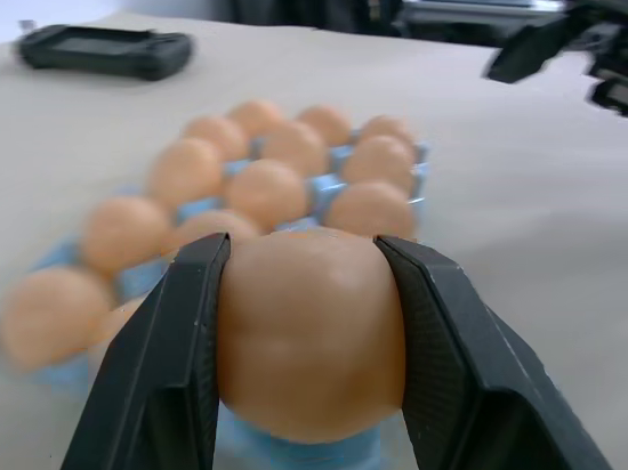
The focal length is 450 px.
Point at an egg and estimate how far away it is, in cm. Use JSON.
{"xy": [312, 337], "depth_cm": 7.7}
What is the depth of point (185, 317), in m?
0.068
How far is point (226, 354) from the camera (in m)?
0.081
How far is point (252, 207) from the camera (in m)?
0.213
